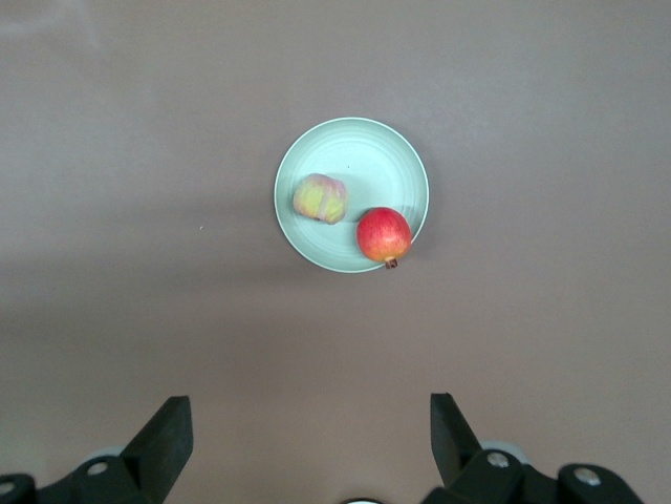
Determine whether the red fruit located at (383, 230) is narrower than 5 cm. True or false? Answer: False
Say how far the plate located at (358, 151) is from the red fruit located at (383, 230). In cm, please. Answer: 13.1 cm
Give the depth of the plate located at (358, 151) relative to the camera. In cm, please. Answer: 60.1 cm
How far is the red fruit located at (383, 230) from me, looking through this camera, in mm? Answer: 556 mm
